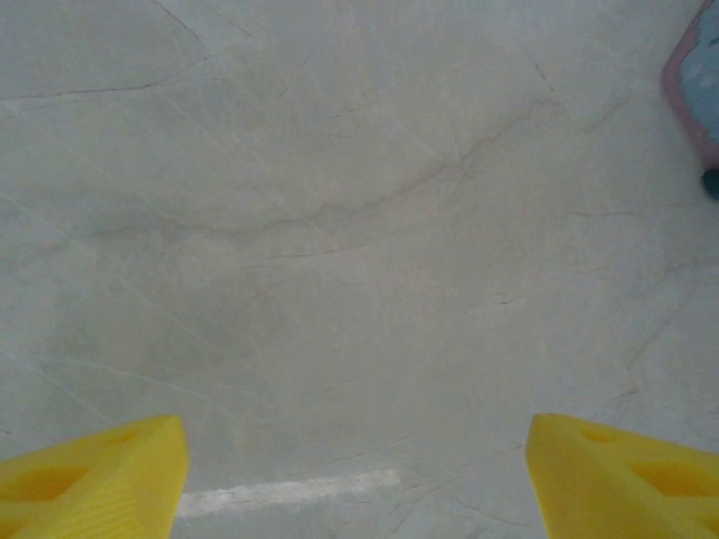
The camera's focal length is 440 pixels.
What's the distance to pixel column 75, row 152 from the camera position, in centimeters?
13.8 cm
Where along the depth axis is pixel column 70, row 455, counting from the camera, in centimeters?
7.3 cm
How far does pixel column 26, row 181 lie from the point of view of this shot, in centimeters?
13.3 cm
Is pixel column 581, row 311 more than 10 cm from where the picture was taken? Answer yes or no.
Yes
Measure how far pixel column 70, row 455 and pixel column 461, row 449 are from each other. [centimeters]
18.6 cm
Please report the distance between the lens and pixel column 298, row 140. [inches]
6.6 in
